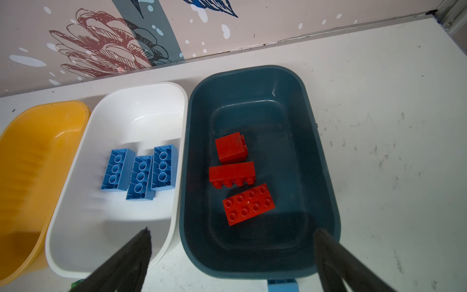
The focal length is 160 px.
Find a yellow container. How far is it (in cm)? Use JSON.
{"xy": [41, 138], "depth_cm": 31.8}
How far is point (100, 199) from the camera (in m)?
0.257
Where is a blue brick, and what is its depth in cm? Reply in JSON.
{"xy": [115, 180], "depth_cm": 25.6}
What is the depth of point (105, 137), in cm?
27.6
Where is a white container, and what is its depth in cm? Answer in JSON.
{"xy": [138, 118], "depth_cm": 31.6}
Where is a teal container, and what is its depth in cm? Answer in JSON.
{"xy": [253, 101], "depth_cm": 29.2}
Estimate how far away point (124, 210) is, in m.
0.258
